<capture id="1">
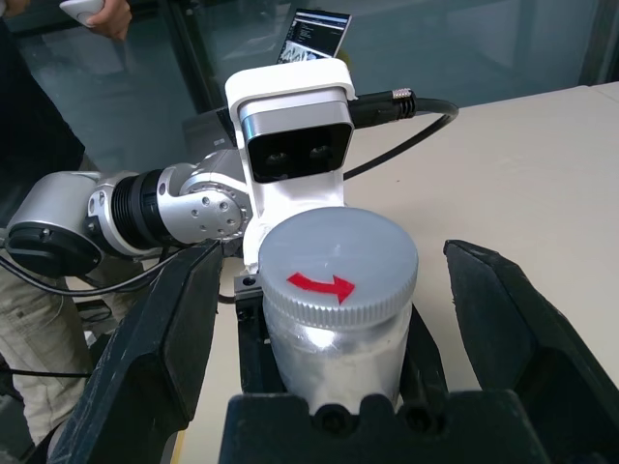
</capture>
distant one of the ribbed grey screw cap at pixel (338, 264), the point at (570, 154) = point at (570, 154)
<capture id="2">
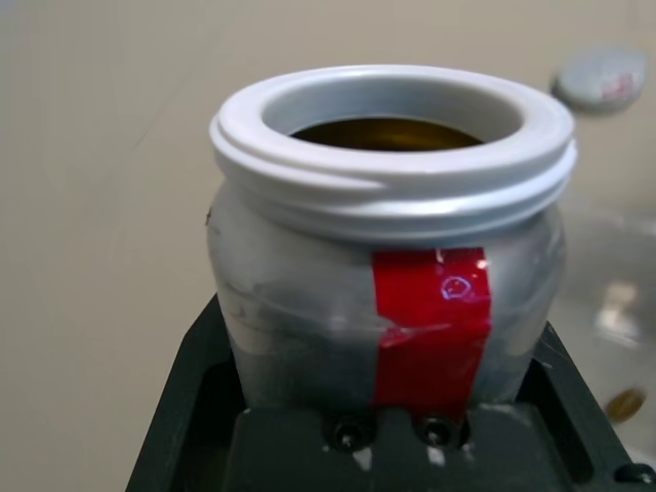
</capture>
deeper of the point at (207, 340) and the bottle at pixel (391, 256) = point at (207, 340)
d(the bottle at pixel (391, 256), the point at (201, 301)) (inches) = 10.4
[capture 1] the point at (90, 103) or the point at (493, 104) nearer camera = point at (493, 104)
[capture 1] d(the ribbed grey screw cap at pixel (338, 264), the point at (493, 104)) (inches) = 29.4
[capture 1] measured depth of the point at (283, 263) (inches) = 4.6
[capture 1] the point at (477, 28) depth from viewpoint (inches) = 40.2
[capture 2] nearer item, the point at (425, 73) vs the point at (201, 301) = point at (425, 73)
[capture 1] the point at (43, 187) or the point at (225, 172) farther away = point at (43, 187)
